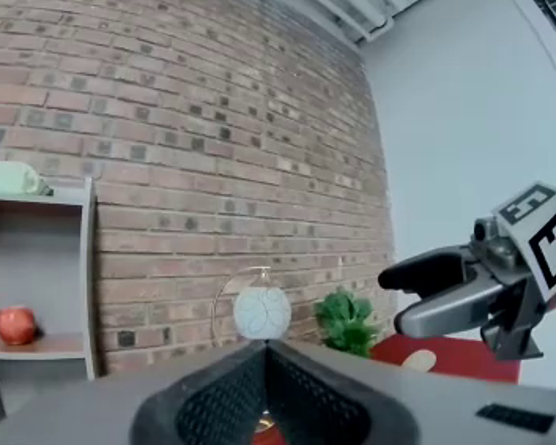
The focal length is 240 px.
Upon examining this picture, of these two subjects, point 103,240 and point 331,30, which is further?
point 331,30

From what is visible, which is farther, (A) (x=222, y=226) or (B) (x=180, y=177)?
(A) (x=222, y=226)

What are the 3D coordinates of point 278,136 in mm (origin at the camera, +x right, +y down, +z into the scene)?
(2, -325, 868)

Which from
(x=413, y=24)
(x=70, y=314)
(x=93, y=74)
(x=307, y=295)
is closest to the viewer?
(x=70, y=314)

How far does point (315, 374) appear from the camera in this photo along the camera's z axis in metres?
0.079

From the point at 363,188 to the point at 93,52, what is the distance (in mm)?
1233

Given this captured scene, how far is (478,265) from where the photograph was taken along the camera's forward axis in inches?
7.55

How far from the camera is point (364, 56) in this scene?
1529 millimetres

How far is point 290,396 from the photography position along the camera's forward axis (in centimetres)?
8.9

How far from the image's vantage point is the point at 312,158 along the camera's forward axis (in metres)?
0.972

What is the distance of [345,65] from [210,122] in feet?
3.716

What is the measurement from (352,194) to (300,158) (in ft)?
1.143

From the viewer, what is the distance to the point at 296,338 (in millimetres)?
790

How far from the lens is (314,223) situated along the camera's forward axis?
0.923 meters

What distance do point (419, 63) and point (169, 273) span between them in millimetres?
1756

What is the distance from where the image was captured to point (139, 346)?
490 mm

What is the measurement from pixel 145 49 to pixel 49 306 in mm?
769

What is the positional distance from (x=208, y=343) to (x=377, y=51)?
201.1 centimetres

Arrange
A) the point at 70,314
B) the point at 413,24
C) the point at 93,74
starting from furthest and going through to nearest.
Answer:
the point at 413,24 > the point at 93,74 > the point at 70,314

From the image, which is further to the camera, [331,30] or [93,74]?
[331,30]

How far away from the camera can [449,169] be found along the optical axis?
43.91 inches

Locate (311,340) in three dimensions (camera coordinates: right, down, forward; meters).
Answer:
(0.128, 0.438, 0.834)

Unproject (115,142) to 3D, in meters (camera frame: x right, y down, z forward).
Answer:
(-0.415, -0.208, 0.516)
